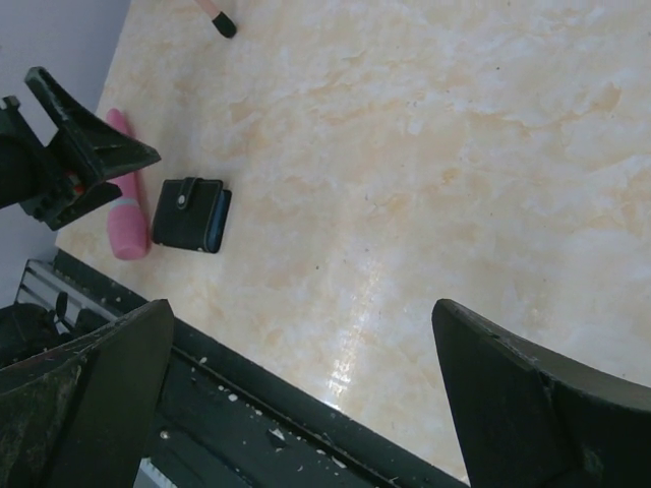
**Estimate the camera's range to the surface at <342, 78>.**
About 0.422 m

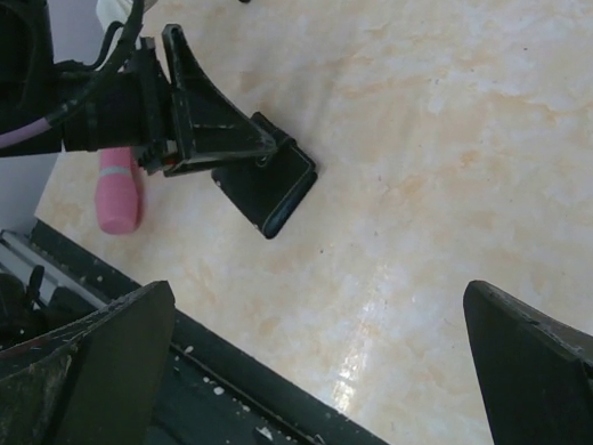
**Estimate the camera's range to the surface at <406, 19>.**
About 0.417 m

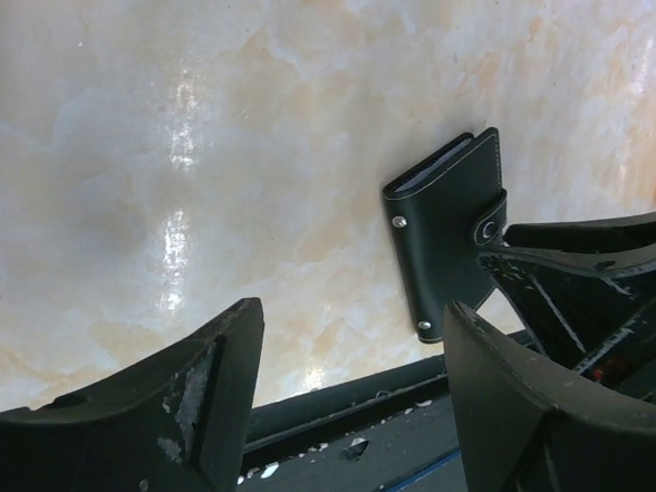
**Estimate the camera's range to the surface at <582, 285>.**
About 0.204 m

